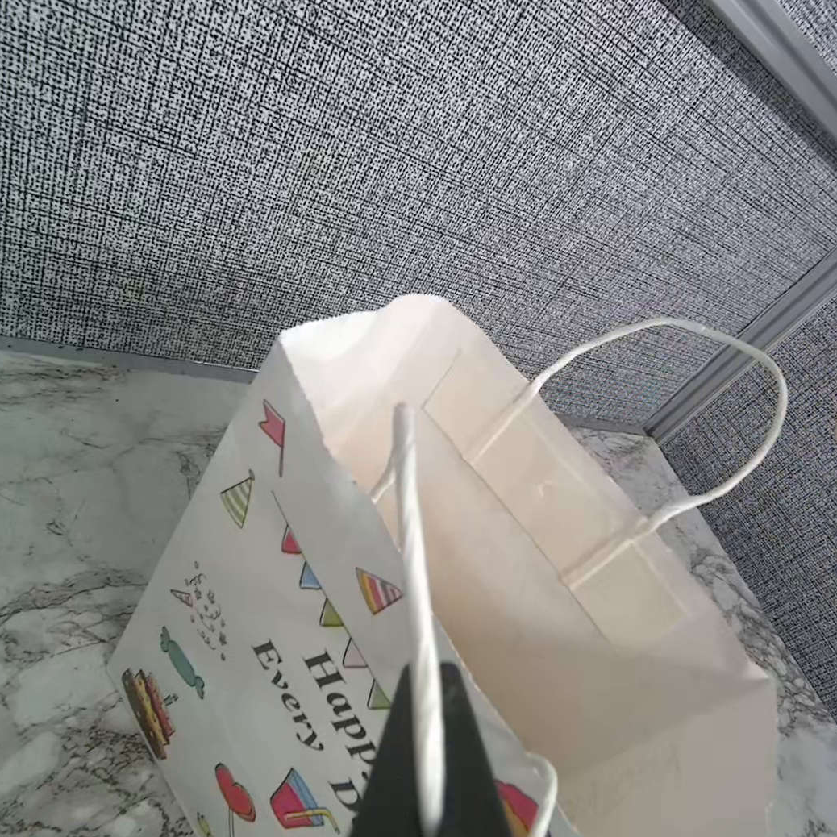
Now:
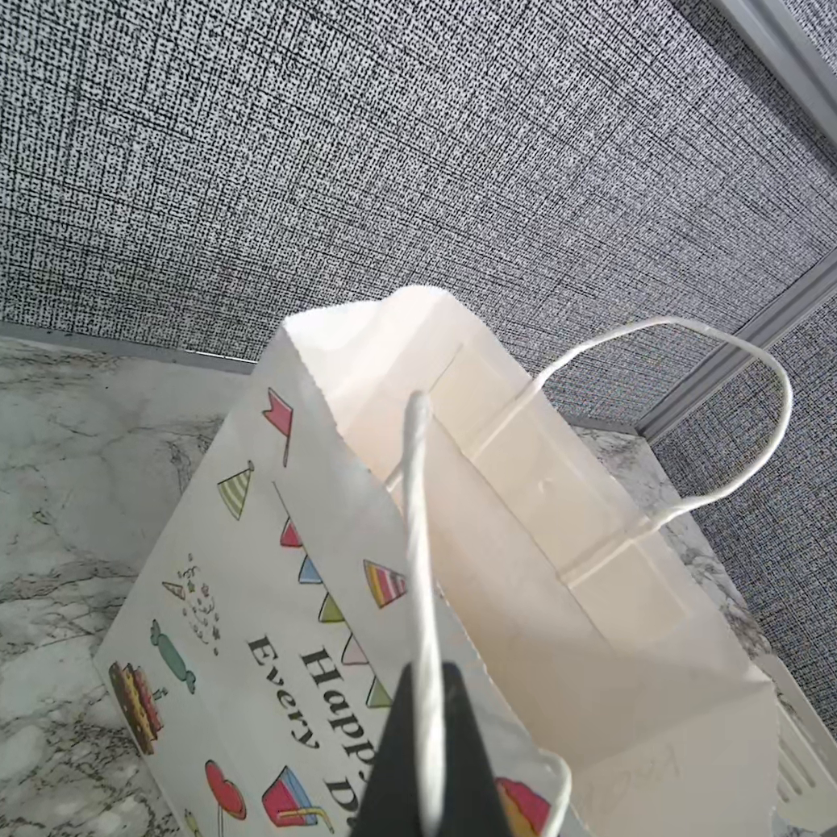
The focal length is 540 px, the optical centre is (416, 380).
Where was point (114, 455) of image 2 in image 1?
[125, 466]
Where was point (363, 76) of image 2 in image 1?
[361, 88]
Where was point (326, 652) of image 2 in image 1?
[328, 655]
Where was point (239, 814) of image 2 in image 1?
[249, 817]
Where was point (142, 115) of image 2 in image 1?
[146, 134]
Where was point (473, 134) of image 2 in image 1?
[472, 141]
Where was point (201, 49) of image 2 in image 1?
[202, 68]
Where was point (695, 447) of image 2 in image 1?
[704, 446]
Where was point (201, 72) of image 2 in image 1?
[203, 90]
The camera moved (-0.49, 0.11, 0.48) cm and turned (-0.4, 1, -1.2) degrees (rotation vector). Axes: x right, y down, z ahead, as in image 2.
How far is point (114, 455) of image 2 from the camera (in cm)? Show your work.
Match in image 1: (125, 466)
Lens distortion: small
Corrected for the turn = (125, 466) rotated by (0.4, -1, 1.2) degrees = (111, 457)
Parallax in x = 111 − 114 = -3 px, too small to triangulate
Depth ≈ 40.0 cm
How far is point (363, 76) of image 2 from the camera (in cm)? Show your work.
Match in image 1: (361, 88)
Lens distortion: small, but non-square pixels can throw off triangulation
Depth ≈ 40.4 cm
